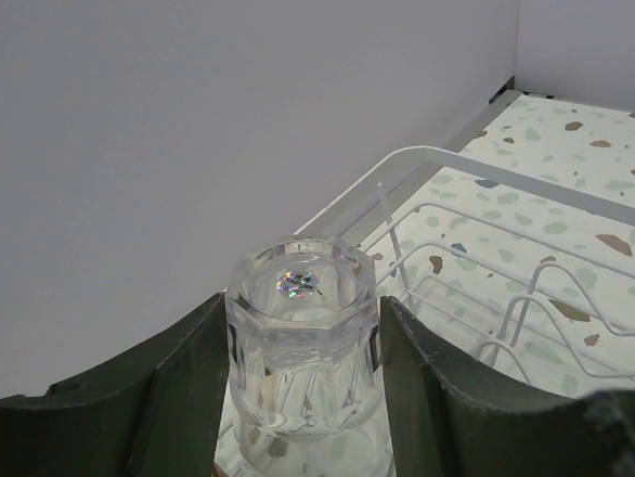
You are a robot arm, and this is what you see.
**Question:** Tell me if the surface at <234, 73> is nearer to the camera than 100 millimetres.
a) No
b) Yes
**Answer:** a

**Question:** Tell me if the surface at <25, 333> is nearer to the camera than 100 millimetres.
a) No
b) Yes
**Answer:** a

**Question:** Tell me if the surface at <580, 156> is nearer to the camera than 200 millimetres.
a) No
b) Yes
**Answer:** a

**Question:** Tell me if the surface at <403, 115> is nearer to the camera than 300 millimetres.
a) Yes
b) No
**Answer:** b

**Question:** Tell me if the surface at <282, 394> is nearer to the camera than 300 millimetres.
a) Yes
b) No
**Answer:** a

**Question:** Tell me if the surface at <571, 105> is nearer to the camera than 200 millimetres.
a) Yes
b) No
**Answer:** b

